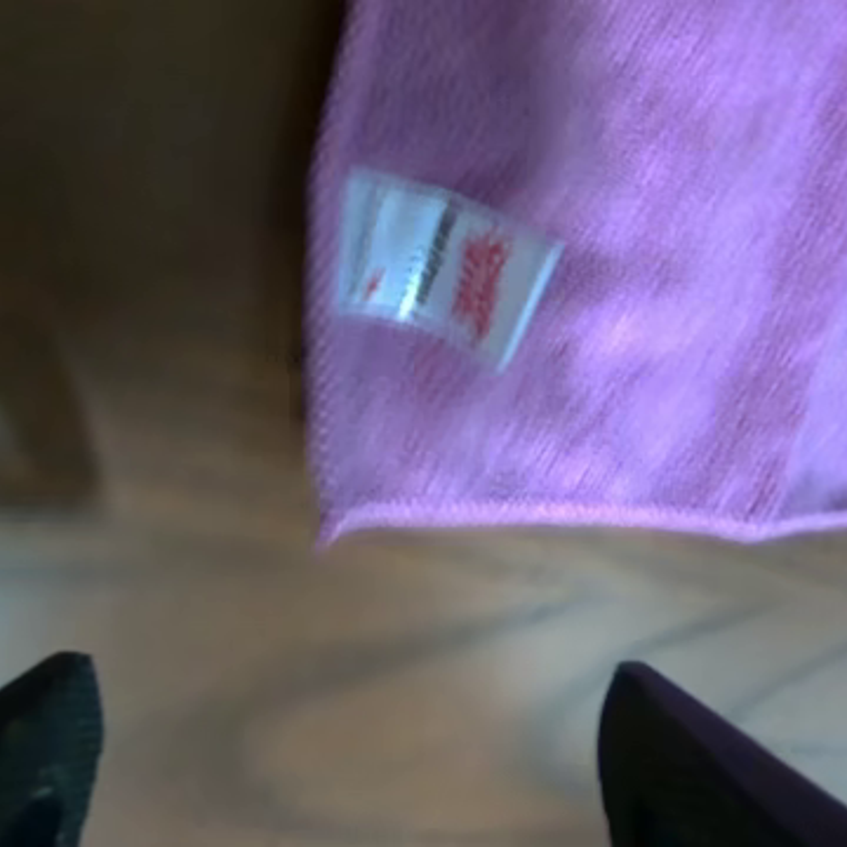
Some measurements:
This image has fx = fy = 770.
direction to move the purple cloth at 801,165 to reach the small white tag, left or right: left
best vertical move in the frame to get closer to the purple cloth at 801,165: up
